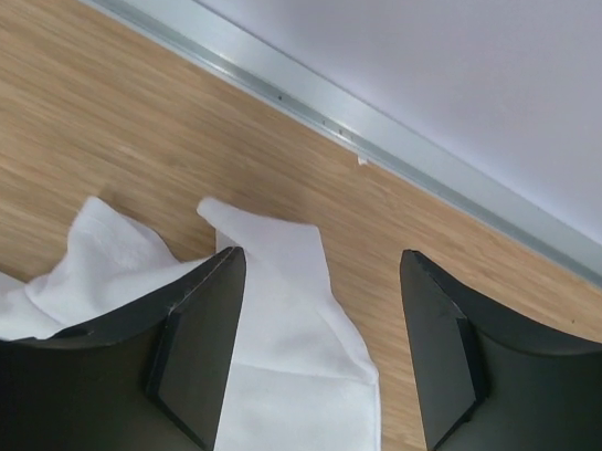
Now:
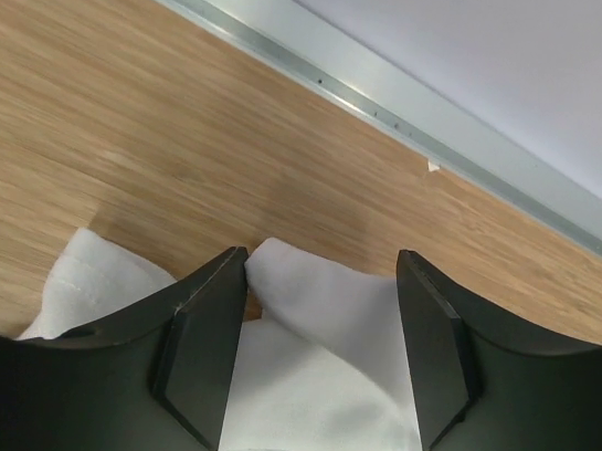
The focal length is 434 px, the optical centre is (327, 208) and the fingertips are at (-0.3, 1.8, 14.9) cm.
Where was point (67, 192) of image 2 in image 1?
[94, 173]
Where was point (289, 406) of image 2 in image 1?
[249, 330]
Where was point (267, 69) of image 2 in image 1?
[237, 90]
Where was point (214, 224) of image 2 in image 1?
[194, 198]
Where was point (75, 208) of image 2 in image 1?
[98, 183]
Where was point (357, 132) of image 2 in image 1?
[303, 135]
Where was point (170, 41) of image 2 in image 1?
[167, 71]
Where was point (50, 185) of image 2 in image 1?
[83, 168]
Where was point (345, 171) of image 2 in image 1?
[293, 163]
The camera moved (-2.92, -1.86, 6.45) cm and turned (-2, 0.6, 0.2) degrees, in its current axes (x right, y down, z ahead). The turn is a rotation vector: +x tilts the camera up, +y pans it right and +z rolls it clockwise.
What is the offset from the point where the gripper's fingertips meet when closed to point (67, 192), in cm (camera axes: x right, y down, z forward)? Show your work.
In image 1: (94, 173)
Lens distortion: small
Corrected for the turn = (94, 173) rotated by (2, -0.6, -0.2) degrees = (87, 158)
Disparity in y = 158 - 192 = -34 px
Pixels from centre = 158 - 208 = -50 px
Depth = (focal length * move down - pixels from centre * move ahead) / disparity = (434 * (-1.86) - (-50) * 6.45) / (-34) = (-807.24 - (-322.5)) / (-34) = -484.74 / (-34) = 14.3 cm
Right of the camera = (x - centre x) * depth / focal length = (67 - 327) * 14.3 / 434 = -8.6 cm
Down from the camera = (y - centre y) * depth / focal length = (192 - 208) * 14.3 / 434 = -0.5 cm
Offset = (right, down, depth) - fingertips = (-8.6, -0.5, 14.3) - (-0.3, 1.8, 14.9) = (-8.3, -2.3, -0.6) cm
Between the fingers? no
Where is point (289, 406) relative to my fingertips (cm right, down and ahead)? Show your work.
In image 1: (249, 330)
Lens distortion: small
Corrected for the turn = (249, 330) rotated by (2, -0.6, -0.2) degrees = (245, 314)
Disparity in y = 314 - 406 = -92 px
Pixels from centre = 314 - 208 = 106 px
Depth = (focal length * move down - pixels from centre * move ahead) / disparity = (434 * (-1.86) - 106 * 6.45) / (-92) = (-807.24 - 683.7) / (-92) = -1490.94 / (-92) = 16.2 cm
Right of the camera = (x - centre x) * depth / focal length = (289 - 327) * 16.2 / 434 = -1.4 cm
Down from the camera = (y - centre y) * depth / focal length = (406 - 208) * 16.2 / 434 = 7.4 cm
Offset = (right, down, depth) - fingertips = (-1.4, 7.4, 16.2) - (-0.3, 1.8, 14.9) = (-1.1, 5.6, 1.3) cm
Between the fingers? no
